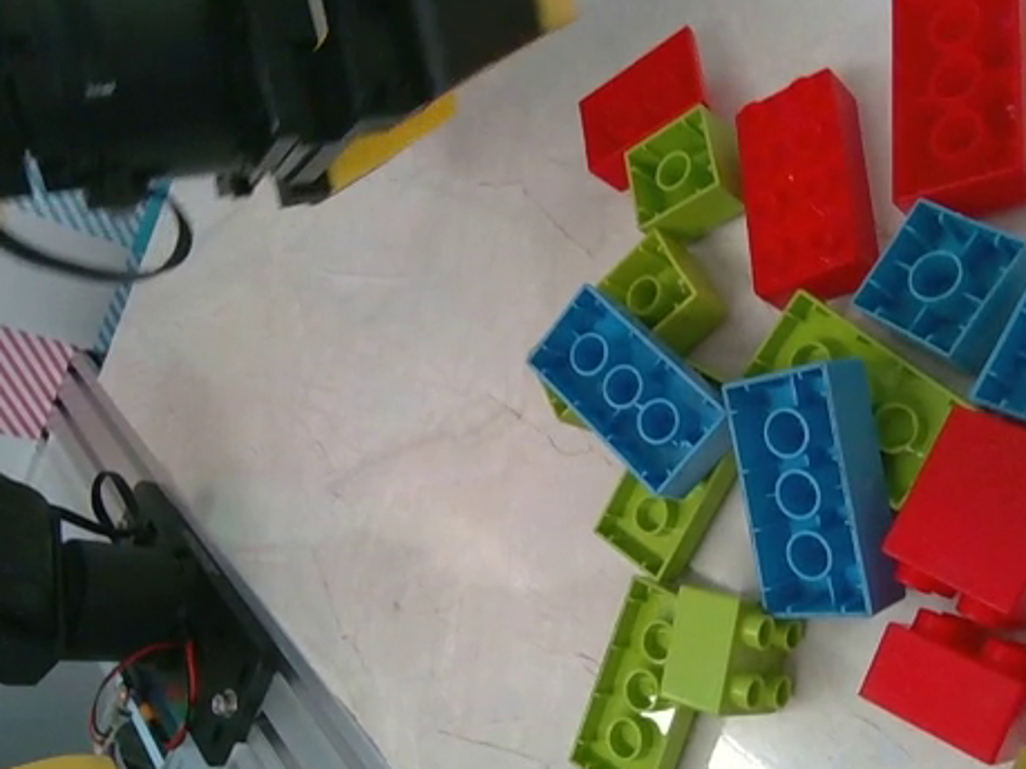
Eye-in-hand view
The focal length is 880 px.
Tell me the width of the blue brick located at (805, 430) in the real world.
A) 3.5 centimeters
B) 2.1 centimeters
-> A
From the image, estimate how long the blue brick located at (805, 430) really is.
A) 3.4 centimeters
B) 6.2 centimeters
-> B
